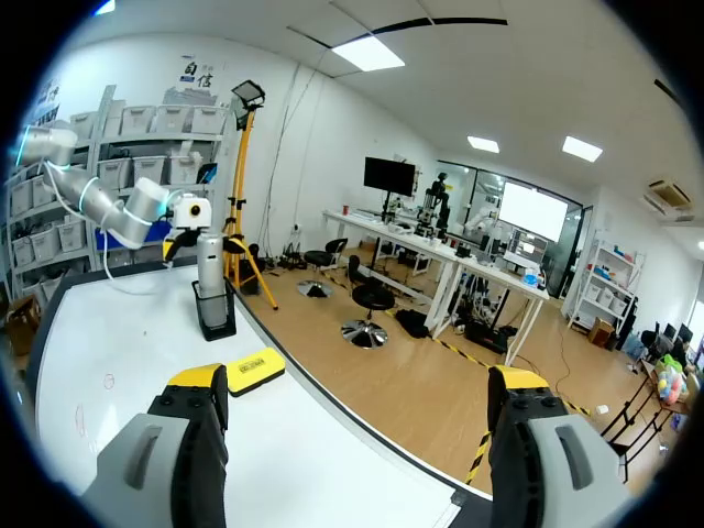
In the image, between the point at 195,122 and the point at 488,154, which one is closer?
the point at 195,122

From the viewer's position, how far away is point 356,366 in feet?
4.748

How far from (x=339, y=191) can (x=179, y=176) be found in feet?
7.674

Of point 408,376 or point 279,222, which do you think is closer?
point 408,376

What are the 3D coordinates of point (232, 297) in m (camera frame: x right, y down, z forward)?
(-0.238, 0.054, 0.393)

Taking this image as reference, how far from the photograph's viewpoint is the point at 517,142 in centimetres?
282.8

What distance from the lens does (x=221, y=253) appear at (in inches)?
14.38

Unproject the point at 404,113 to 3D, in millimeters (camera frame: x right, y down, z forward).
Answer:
(829, -2779, 3421)

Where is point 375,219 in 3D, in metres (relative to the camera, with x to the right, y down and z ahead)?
(0.200, -0.560, 2.569)

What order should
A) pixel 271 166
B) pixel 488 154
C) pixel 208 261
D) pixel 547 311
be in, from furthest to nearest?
pixel 488 154
pixel 547 311
pixel 271 166
pixel 208 261

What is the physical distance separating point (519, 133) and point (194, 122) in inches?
162.41

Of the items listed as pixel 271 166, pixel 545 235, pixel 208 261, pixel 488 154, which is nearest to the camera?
pixel 208 261

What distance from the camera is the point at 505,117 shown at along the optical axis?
2234 mm

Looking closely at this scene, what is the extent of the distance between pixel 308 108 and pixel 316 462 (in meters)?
3.181

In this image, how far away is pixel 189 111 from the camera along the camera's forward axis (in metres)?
1.127

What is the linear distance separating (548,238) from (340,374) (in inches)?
76.00

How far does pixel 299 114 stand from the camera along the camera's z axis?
2333 millimetres

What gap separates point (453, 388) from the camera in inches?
52.81

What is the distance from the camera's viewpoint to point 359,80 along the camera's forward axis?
8.045 ft

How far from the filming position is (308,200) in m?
2.971

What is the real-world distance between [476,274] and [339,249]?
119.3 centimetres

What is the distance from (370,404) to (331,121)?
3219 millimetres
